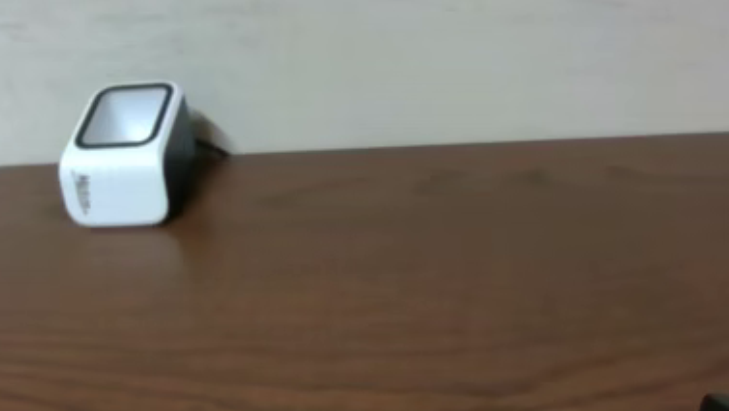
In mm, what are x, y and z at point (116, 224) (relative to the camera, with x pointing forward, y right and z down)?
(520, -206, 16)

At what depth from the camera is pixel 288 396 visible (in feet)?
1.11

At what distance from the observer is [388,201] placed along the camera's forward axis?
0.53 meters

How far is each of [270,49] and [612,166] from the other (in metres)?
0.33

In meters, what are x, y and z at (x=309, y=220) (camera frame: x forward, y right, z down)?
(0.511, -0.045, 0.013)

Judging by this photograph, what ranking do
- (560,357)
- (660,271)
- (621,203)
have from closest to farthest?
(560,357) → (660,271) → (621,203)

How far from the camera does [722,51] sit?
57.1 centimetres

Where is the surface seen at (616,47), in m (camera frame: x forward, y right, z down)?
(0.575, 0.230, -0.144)

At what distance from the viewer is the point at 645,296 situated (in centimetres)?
39.2

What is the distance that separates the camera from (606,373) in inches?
13.27

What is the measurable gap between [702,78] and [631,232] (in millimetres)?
220

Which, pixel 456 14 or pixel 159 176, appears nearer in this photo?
pixel 159 176

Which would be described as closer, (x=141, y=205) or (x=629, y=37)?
(x=141, y=205)

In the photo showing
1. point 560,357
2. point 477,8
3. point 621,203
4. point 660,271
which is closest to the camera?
point 560,357

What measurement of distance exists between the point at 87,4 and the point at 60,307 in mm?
303

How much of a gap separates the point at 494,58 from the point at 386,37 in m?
0.10

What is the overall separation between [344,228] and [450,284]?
111 mm

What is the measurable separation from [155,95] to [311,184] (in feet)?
0.52

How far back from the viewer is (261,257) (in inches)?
18.28

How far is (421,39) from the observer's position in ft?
1.91

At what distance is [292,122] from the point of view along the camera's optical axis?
62.9 centimetres

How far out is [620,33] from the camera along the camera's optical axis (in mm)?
570

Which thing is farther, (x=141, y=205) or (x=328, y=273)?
(x=141, y=205)
